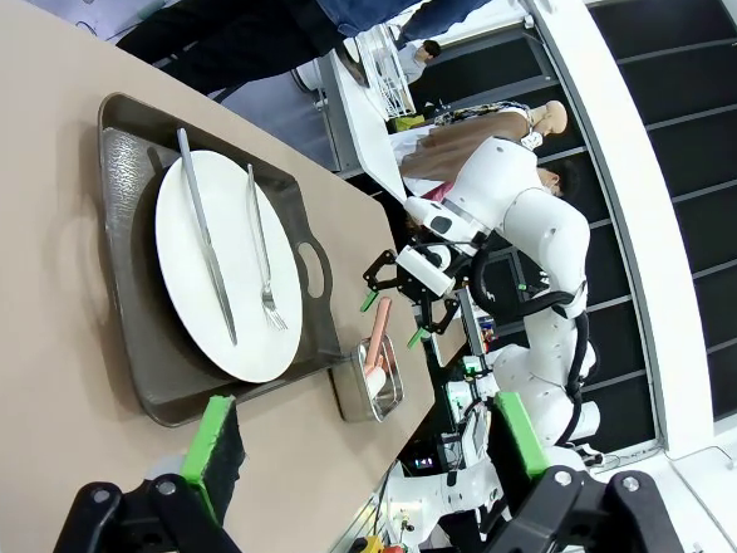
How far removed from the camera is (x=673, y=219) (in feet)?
12.75

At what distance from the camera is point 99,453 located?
26.5 cm

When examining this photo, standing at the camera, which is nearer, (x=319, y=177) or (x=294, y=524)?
(x=294, y=524)

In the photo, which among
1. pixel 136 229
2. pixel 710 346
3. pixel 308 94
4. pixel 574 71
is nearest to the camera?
pixel 136 229

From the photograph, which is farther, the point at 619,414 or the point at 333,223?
the point at 619,414

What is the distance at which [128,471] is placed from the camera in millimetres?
283

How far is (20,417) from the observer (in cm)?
21.5

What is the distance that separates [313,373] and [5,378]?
390mm

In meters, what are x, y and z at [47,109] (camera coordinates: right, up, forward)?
(-0.258, 0.135, 0.286)

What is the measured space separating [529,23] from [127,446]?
5.53 m

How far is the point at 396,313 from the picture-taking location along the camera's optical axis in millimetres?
1124

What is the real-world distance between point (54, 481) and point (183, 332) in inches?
7.53

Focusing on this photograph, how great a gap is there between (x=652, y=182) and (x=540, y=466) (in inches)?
193.26

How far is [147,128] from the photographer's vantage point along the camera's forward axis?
389mm

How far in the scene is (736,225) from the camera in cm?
358.9

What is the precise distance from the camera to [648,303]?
3986mm

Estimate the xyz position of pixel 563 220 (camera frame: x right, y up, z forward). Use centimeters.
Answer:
(27.4, 7.8, 60.0)

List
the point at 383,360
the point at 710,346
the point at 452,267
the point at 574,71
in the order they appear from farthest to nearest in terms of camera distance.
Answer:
the point at 574,71
the point at 710,346
the point at 383,360
the point at 452,267

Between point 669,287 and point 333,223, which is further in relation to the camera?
point 669,287

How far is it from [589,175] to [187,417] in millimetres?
5100

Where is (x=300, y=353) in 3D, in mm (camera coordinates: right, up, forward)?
(-89, -101, 588)

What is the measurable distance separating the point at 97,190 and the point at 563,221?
56.8 centimetres

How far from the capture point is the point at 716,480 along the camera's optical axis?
284.7 cm
